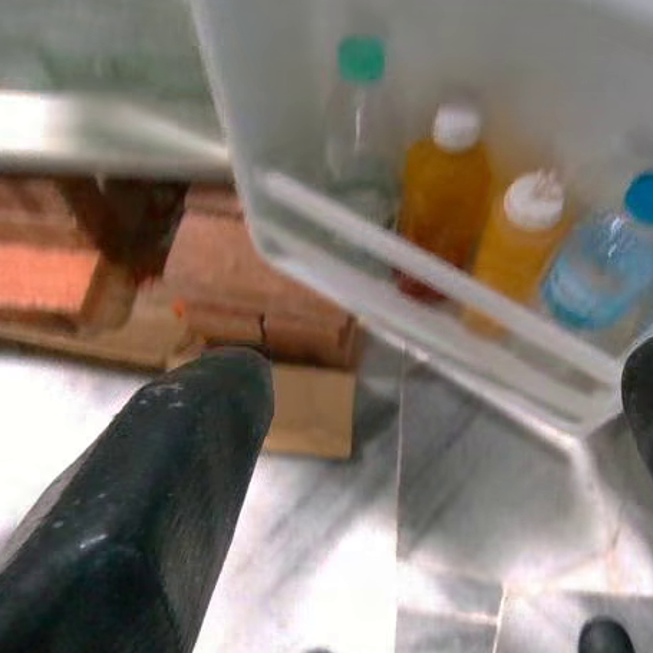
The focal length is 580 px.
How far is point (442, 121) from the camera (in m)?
0.38
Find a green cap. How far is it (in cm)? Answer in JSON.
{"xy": [360, 53], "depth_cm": 37.8}
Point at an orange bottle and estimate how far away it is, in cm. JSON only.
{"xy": [447, 165], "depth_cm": 39.9}
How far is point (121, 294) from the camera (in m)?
0.81
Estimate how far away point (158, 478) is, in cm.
6.0
